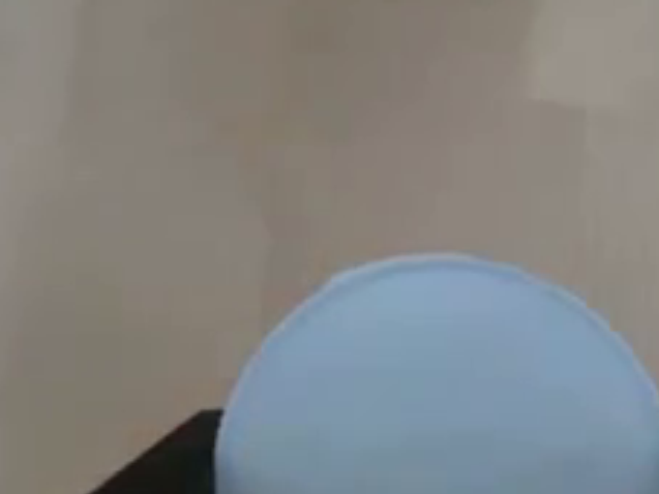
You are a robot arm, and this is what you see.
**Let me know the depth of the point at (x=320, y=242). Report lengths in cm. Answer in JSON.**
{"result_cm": 18.7}

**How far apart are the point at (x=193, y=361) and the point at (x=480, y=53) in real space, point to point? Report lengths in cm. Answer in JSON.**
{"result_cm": 8.4}

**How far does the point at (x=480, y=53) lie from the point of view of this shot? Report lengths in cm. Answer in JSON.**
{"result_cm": 18.9}

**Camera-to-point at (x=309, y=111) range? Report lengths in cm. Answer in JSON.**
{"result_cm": 19.1}

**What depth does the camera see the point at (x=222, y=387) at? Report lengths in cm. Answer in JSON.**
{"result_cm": 18.6}

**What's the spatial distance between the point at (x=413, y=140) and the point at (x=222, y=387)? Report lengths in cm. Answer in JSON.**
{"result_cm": 6.2}

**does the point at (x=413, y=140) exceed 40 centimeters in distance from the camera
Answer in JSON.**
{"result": false}

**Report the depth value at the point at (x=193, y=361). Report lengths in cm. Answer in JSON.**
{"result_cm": 18.7}

